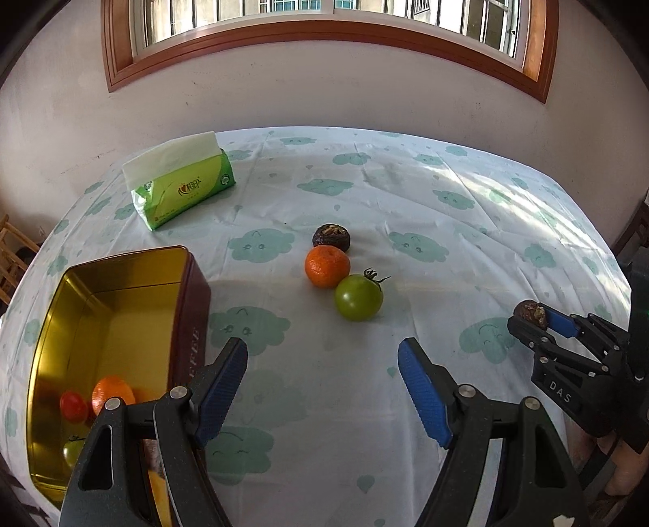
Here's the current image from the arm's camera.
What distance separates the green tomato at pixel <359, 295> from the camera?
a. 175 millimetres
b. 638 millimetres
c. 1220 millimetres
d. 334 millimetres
a
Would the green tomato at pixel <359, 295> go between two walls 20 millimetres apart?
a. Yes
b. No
b
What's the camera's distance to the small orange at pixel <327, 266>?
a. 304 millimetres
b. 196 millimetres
b
